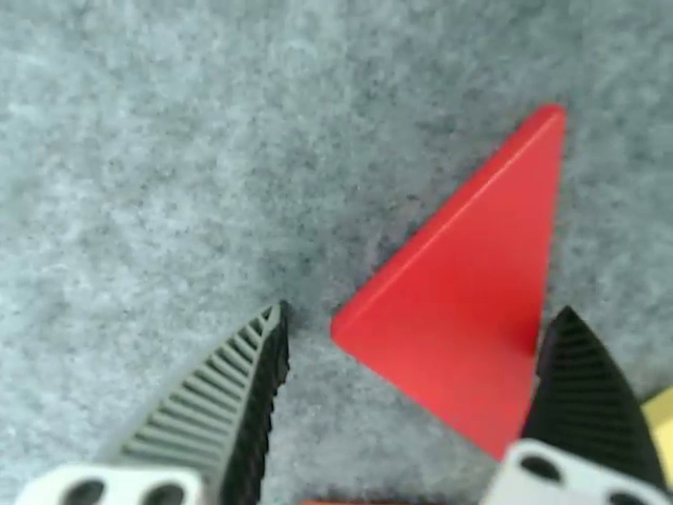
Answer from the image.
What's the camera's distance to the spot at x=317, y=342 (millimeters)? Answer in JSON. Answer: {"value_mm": 112}
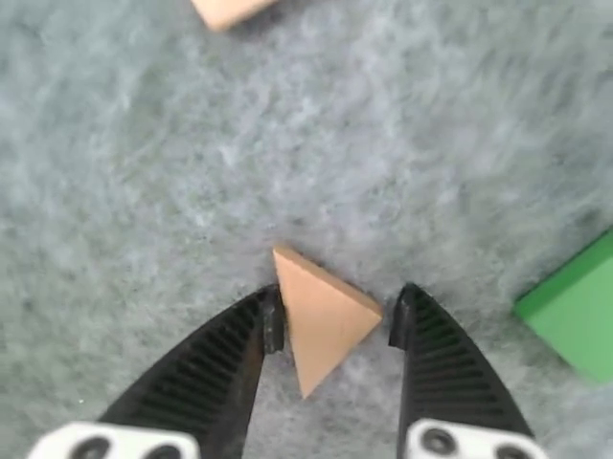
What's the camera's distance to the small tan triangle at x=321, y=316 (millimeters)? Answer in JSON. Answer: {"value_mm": 113}
